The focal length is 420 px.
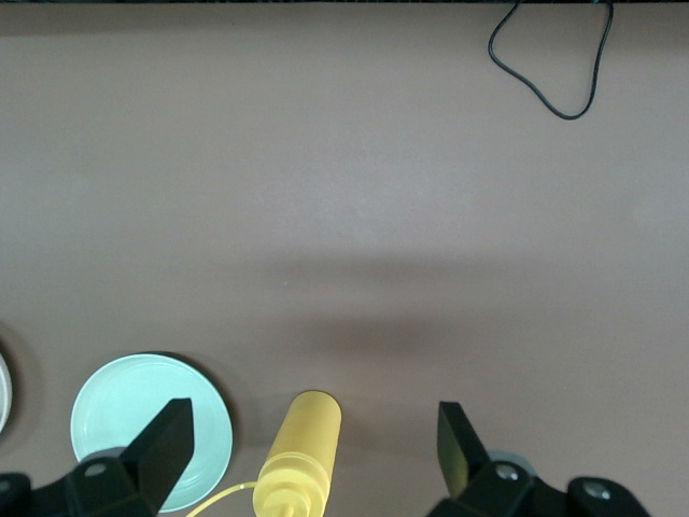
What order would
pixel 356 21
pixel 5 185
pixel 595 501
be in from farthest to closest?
pixel 5 185 > pixel 356 21 > pixel 595 501

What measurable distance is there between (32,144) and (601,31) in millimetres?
671

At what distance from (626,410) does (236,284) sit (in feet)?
1.597

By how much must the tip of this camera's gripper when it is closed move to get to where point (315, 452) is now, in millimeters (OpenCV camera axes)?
(-18, 116, 215)

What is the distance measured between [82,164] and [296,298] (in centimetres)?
30.5

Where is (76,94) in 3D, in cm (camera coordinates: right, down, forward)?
(-32.1, -19.7, 48.9)

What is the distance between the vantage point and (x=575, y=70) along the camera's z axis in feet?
1.510

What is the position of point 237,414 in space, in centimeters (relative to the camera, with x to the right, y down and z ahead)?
(-13.6, 19.0, 51.3)

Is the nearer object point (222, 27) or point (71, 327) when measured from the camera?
point (222, 27)

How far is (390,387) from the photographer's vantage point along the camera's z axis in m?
0.501

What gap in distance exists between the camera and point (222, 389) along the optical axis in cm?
51.2

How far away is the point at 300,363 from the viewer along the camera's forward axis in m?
0.504

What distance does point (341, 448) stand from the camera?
0.511 m

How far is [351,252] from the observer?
0.490 m

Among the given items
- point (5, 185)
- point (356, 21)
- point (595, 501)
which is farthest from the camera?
point (5, 185)

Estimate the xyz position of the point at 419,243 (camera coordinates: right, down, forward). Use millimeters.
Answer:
(84, -19, 485)

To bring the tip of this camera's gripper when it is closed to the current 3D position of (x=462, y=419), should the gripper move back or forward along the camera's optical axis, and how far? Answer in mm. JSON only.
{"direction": "back", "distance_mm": 32}

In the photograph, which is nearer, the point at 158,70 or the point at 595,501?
the point at 595,501

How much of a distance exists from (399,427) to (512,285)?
8.52 inches

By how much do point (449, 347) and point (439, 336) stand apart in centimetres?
1.7

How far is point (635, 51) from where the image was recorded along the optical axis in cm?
45.6

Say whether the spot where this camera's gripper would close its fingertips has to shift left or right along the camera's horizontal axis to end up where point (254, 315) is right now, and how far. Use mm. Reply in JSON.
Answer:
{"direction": "left", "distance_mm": 100}

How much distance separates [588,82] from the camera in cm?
46.1

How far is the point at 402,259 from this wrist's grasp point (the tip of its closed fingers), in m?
0.338

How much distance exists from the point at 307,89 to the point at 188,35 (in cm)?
15.2

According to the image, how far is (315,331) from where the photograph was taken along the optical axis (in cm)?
50.0
